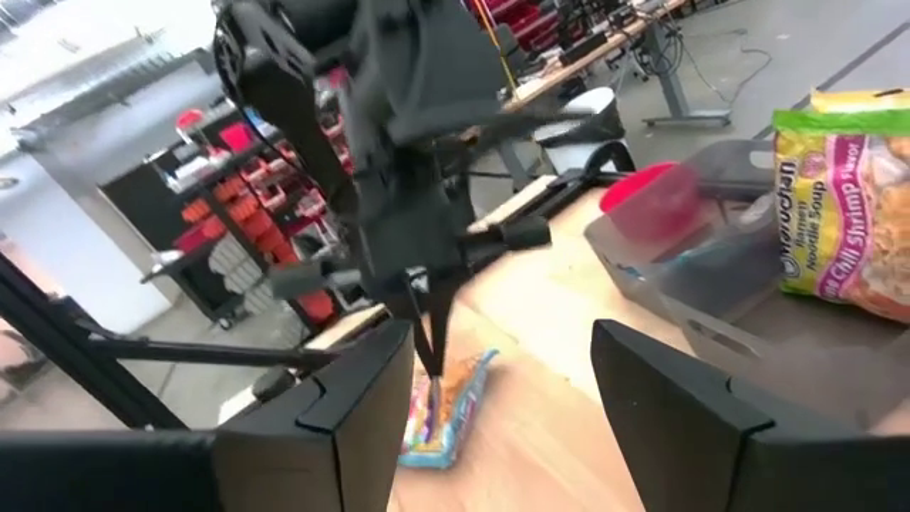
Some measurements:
Query: How far left or right, up or down, and forward or back must the fingertips move to reach the noodle packet at x=842, y=151 (cm)? Digits only. Positive means right and down and forward.
Result: (24.5, -1.6, 21.2)
